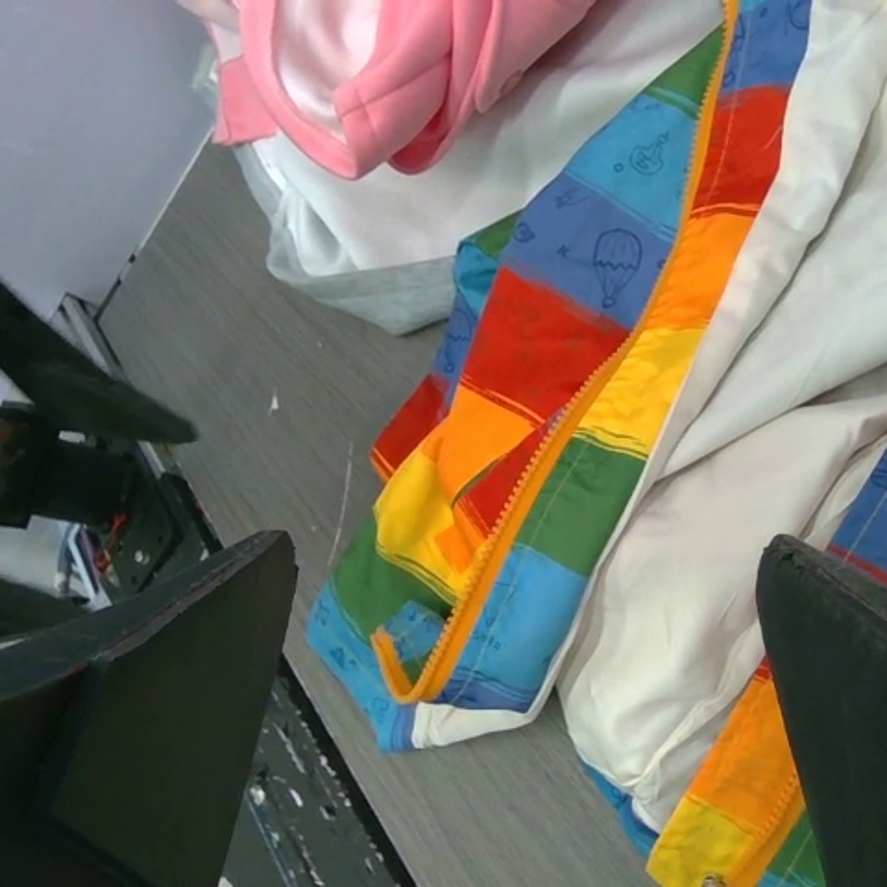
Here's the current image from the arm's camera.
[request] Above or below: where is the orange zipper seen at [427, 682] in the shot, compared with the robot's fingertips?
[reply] In the shot, the orange zipper seen at [427, 682] is below the robot's fingertips.
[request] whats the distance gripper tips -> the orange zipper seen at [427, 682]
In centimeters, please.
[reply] 17.7 cm, roughly.
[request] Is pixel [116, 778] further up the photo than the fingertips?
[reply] No.
